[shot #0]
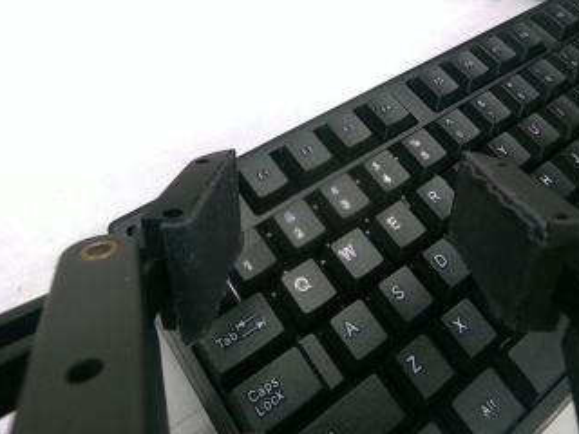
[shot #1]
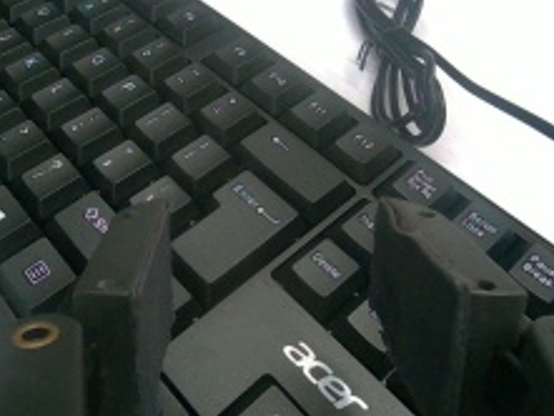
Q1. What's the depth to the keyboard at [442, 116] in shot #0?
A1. ~0.152 m.

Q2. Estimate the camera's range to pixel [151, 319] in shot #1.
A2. ~0.081 m.

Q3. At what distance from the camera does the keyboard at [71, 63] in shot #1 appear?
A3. ~0.184 m.

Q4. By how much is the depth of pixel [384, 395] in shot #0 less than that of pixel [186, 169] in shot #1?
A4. 0.051 m.

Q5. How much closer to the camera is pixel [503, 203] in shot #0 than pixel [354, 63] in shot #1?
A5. 0.151 m.

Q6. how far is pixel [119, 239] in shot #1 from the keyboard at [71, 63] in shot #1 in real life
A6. ~0.122 m.

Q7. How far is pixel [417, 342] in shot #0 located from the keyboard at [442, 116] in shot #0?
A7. ~0.090 m.

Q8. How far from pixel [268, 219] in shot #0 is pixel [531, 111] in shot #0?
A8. ~0.121 m.

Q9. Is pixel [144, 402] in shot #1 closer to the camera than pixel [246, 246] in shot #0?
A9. Yes.

